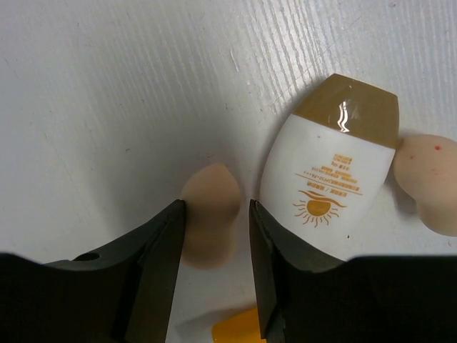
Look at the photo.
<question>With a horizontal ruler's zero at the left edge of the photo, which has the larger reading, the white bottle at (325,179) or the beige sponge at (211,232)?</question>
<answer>The white bottle.</answer>
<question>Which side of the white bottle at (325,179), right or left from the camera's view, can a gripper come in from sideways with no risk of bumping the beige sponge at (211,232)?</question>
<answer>Right.</answer>
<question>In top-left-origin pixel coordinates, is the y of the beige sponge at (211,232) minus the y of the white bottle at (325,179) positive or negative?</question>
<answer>Positive.</answer>
